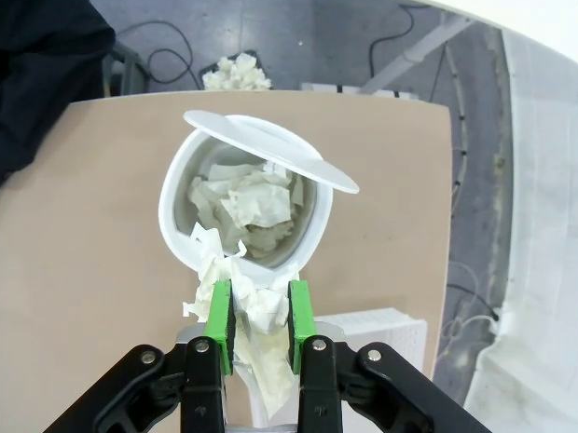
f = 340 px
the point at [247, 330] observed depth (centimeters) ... 15
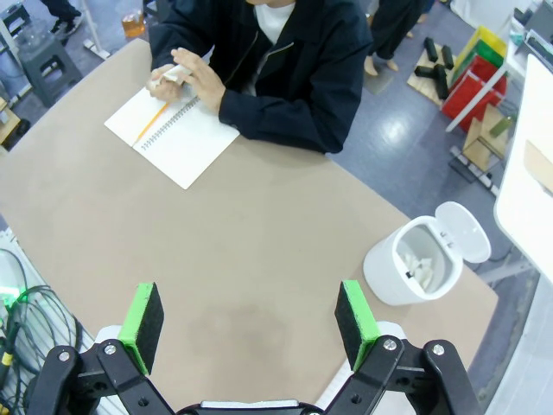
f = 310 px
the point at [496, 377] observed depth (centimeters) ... 134
